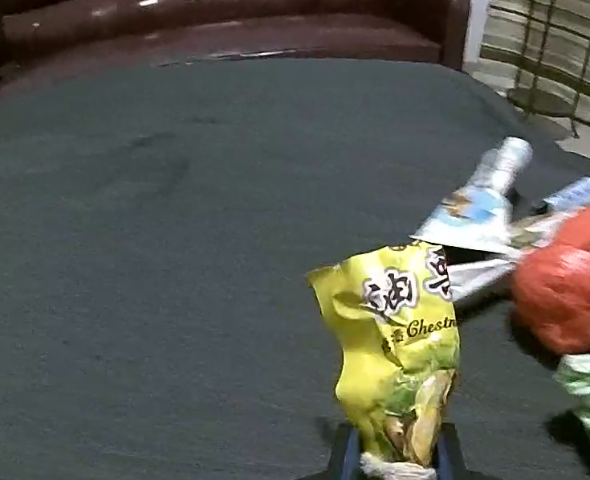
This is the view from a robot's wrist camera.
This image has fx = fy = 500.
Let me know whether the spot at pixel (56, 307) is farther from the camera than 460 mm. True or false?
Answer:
False
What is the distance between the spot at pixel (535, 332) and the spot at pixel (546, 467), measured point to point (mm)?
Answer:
~56 mm
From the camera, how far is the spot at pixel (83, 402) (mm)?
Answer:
~163 mm
